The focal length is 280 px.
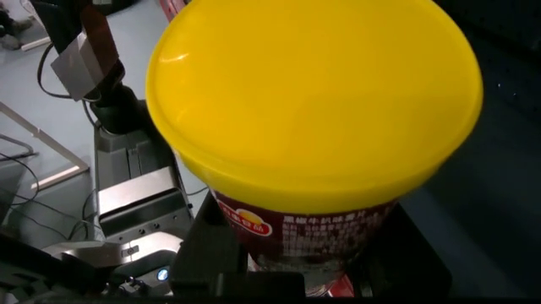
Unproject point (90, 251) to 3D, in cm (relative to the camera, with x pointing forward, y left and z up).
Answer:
(42.5, 27.8, -15.1)

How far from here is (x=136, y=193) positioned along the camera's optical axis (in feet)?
1.74

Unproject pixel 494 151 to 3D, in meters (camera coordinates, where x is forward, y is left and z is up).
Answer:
(0.320, -0.260, 0.002)

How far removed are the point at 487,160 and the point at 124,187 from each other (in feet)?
1.91

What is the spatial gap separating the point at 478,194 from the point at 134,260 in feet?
1.64

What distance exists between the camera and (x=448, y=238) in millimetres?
270

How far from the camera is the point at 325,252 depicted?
0.07 metres

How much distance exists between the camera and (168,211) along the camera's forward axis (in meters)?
0.54

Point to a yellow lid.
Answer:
(313, 93)

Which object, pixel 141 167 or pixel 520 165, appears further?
pixel 141 167

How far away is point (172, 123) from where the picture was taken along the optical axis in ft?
0.17

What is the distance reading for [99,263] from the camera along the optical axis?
0.42 metres

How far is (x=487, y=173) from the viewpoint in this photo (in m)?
0.30

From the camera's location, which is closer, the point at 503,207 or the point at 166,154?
the point at 503,207

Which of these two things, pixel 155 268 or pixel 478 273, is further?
pixel 155 268

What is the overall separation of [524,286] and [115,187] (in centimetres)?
60.7

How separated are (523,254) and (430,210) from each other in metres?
0.08

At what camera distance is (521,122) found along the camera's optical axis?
1.106 feet
